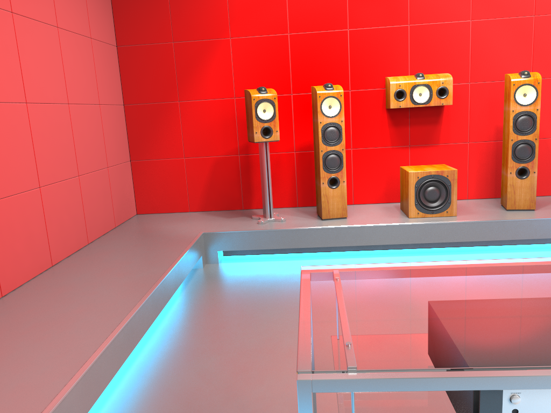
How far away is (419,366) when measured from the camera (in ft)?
2.60

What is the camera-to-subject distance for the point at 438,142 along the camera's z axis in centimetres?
413

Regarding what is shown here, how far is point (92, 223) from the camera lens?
139 inches

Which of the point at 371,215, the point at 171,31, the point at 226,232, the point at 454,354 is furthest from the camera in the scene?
the point at 171,31

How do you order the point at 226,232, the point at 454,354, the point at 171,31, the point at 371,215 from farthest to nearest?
the point at 171,31
the point at 371,215
the point at 226,232
the point at 454,354

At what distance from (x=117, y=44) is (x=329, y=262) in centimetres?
261

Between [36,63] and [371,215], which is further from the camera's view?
[371,215]

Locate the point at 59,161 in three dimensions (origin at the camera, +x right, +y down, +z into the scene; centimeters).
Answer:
(-141, -29, 313)

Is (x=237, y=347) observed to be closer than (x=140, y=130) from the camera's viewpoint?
Yes

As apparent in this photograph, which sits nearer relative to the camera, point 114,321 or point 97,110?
point 114,321

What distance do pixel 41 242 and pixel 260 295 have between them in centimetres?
136

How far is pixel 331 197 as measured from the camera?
3.73 metres

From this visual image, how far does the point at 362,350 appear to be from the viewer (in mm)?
855

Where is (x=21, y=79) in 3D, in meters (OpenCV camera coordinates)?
(-1.46, -0.73, 2.74)

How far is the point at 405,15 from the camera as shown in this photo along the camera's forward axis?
155 inches

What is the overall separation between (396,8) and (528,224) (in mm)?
2011

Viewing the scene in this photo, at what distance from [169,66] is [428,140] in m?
2.34

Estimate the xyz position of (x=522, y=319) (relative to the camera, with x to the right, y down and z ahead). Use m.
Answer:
(0.48, 0.22, 0.94)

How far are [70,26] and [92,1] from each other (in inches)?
19.7

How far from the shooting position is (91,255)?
3.19 metres

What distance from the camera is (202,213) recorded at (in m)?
4.30

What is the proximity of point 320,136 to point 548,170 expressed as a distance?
2.08 meters

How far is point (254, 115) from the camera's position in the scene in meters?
3.62
